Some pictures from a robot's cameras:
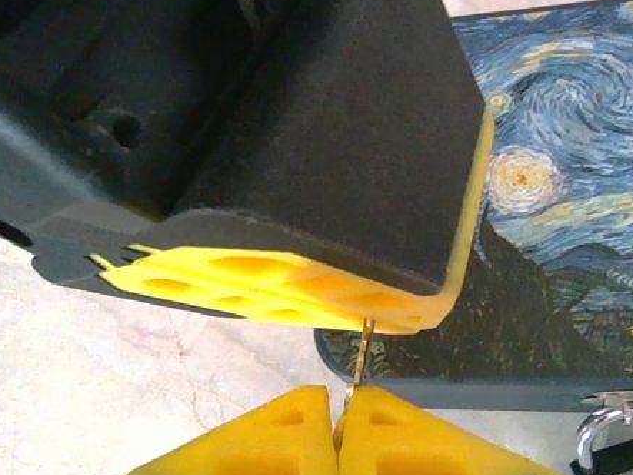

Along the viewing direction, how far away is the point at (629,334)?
14.3 centimetres

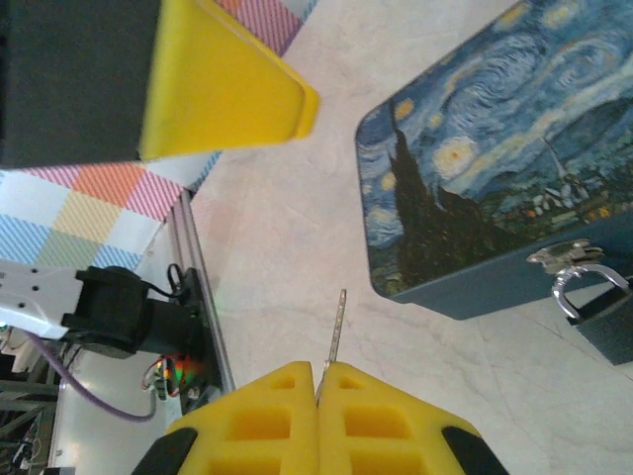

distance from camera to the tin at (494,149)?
17.7 centimetres

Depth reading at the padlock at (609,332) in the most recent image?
16.6 centimetres

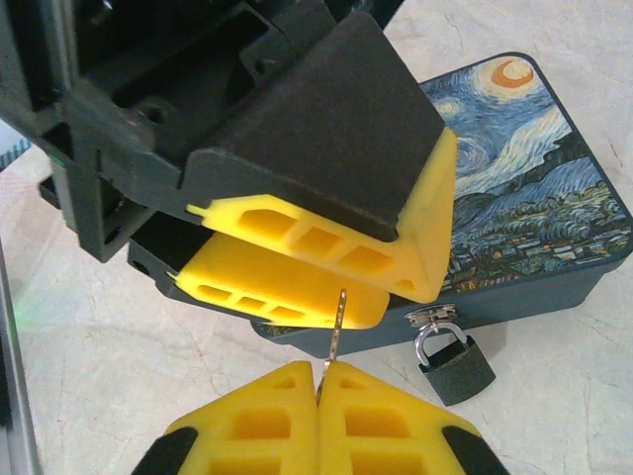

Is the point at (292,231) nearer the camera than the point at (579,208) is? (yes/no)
yes

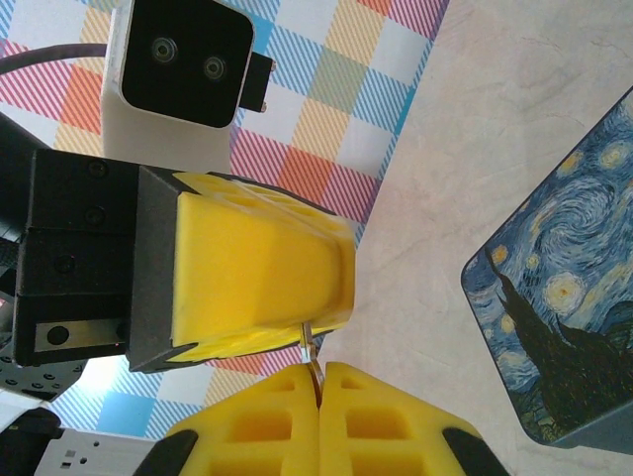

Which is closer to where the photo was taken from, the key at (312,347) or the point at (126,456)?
the key at (312,347)

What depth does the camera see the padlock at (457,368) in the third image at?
19.7 centimetres

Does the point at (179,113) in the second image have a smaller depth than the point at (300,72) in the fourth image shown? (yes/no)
yes

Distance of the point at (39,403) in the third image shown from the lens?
32.1 centimetres

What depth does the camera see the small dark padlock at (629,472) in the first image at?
17.0 centimetres

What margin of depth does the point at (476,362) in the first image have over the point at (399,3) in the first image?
7.5 centimetres

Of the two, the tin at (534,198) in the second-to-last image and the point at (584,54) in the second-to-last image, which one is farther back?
the point at (584,54) in the second-to-last image

